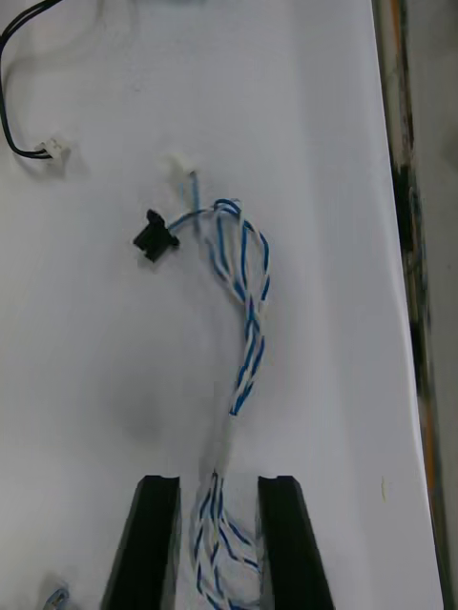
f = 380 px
The estimated depth of the spot at (148, 191) from the camera is 112 mm.
Looking through the camera, the spot at (370, 229) is about 118 mm away.
The 3D distance between the spot at (369, 259) and the spot at (371, 506) comes to 85 mm.
From the viewpoint of this photo, the spot at (369, 259) is 119 mm away.
